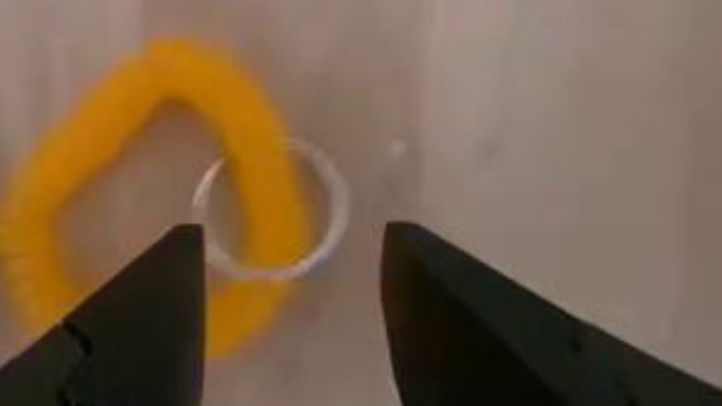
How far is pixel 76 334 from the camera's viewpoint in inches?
2.72

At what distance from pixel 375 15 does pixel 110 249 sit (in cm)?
5.9

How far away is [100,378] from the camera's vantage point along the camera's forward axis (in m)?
0.062

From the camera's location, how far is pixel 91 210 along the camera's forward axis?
12.5cm

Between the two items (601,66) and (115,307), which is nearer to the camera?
(115,307)

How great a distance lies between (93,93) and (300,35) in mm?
36

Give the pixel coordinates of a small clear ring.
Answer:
[268, 215]

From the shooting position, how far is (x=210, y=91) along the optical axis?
4.85 inches

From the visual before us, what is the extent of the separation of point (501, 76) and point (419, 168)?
2.1 cm

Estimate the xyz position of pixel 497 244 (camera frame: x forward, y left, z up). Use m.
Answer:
(0.143, -0.022, -0.007)

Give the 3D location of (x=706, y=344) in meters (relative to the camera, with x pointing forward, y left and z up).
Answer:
(0.154, -0.059, -0.024)

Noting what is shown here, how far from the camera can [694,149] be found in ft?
0.489

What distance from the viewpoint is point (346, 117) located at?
134mm

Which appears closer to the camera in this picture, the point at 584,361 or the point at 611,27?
the point at 584,361

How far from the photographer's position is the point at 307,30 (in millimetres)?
130

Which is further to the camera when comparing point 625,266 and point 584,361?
point 625,266

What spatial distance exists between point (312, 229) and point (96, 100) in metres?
0.042

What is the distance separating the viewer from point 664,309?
0.152 meters
